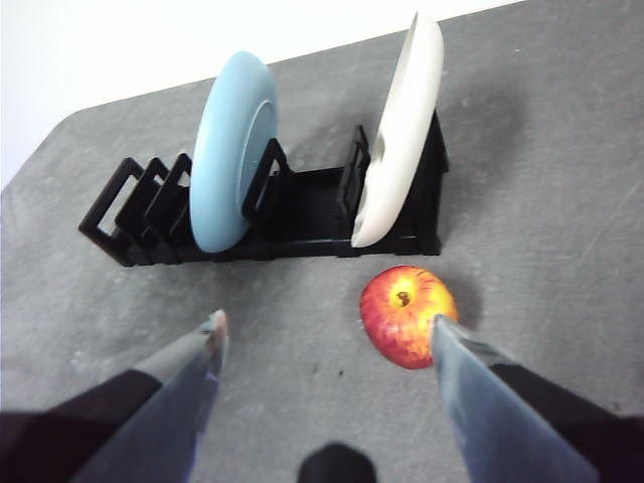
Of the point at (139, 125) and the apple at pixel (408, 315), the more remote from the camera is the point at (139, 125).
